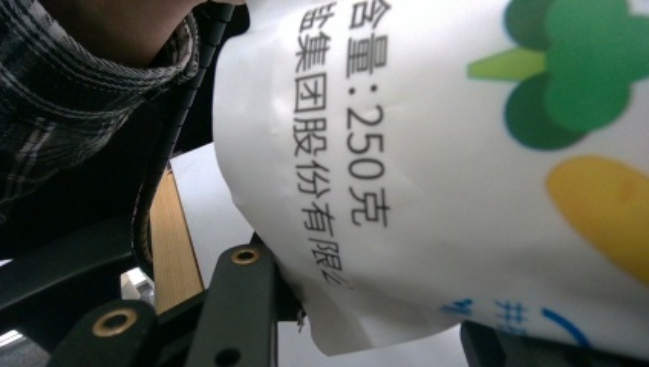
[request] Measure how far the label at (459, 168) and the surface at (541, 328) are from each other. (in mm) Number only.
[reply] 31
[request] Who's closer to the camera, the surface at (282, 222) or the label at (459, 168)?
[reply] label at (459, 168)
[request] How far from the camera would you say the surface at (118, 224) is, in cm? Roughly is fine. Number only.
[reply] 37
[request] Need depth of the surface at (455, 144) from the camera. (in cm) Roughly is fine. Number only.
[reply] 5
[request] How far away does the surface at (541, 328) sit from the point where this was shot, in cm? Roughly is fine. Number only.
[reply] 5
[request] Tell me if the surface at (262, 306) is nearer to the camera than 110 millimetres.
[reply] Yes
